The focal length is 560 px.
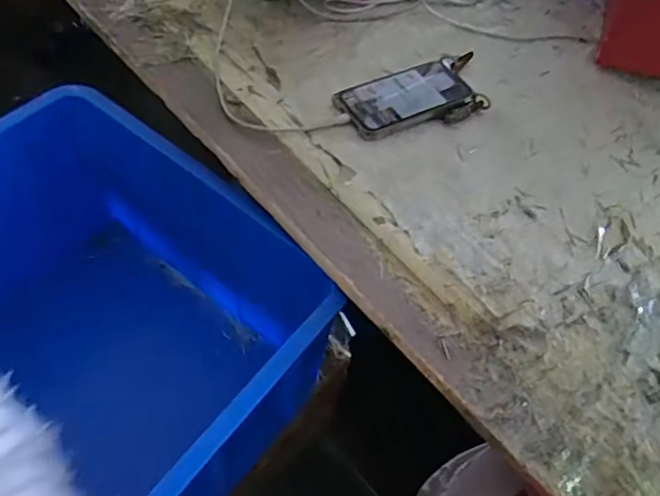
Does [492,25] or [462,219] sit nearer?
[462,219]

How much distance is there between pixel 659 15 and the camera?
61.8cm

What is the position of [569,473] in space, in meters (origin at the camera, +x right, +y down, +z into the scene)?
(0.183, 0.172, 0.428)

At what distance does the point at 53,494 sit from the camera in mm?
387

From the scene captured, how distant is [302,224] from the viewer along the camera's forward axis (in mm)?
523

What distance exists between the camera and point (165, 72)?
606 millimetres

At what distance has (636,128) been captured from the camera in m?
0.649

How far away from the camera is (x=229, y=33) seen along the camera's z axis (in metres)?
0.650

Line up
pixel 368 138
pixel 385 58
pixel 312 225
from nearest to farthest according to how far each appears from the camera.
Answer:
pixel 312 225 → pixel 368 138 → pixel 385 58

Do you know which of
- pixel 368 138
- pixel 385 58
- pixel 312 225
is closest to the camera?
pixel 312 225

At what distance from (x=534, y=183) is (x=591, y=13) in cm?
34.0

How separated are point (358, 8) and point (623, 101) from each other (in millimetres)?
341

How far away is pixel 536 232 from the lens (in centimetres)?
54.6

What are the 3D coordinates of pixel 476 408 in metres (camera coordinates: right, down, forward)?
(0.118, 0.129, 0.451)

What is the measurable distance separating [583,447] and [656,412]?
72 millimetres

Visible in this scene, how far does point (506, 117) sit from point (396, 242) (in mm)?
216

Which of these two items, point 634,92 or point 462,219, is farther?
point 634,92

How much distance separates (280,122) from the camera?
586 mm

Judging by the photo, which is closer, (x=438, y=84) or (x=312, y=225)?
(x=312, y=225)

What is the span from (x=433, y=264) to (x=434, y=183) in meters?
0.096

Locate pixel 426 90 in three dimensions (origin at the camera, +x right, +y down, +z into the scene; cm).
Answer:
(10.6, -17.3, 61.4)

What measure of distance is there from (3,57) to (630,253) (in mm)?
1627

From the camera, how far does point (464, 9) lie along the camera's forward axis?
0.739 m
